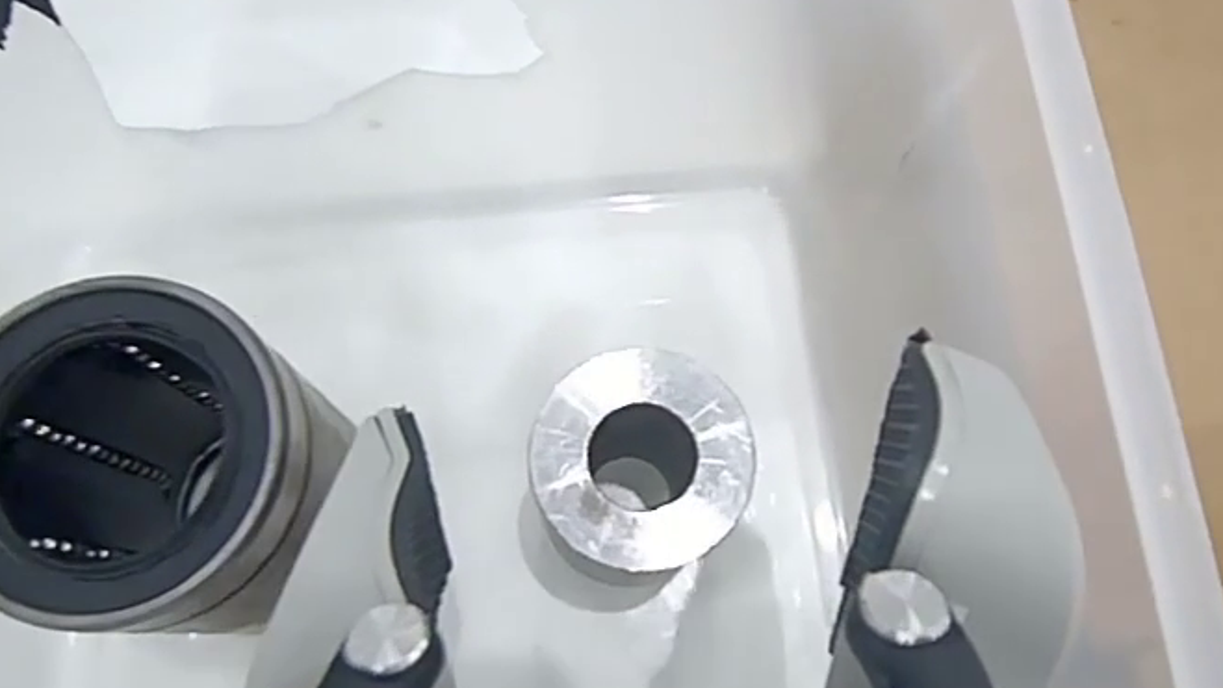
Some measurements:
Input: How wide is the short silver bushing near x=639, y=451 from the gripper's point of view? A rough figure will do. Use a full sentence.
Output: A grasp on the short silver bushing near x=639, y=451 requires a jaw opening of about 4 centimetres.
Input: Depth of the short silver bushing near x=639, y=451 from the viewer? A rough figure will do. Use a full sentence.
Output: The distance between the lens and the short silver bushing near x=639, y=451 is 16 centimetres.
